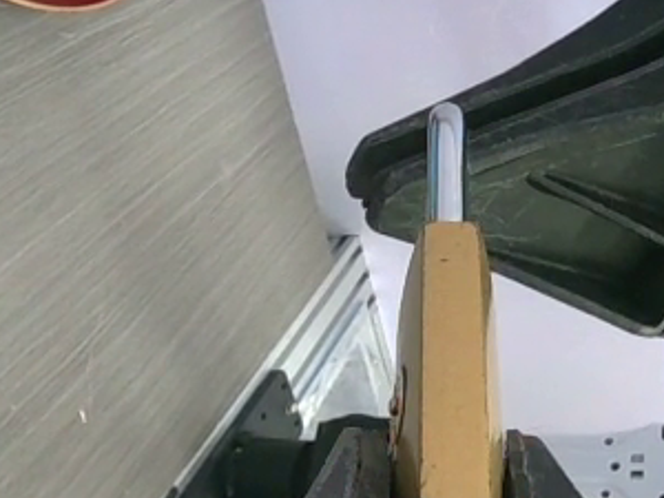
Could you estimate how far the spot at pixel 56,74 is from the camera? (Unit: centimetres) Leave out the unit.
54.3
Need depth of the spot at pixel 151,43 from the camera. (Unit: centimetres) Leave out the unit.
62.7
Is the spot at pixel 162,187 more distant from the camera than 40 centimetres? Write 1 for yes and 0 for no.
1
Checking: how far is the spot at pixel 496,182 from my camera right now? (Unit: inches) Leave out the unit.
7.2
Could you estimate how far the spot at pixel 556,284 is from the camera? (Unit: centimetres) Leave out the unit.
19.8
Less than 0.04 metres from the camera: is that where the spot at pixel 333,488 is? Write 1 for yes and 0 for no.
0
